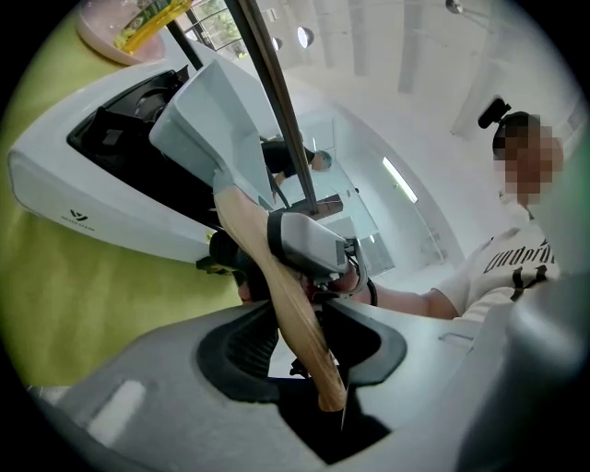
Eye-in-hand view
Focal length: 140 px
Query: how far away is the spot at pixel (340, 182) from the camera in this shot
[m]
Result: About 3.76 m
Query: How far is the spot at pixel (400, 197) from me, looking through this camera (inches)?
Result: About 110 in
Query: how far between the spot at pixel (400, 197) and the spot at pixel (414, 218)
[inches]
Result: About 23 in
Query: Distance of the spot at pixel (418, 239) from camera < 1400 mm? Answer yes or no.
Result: No
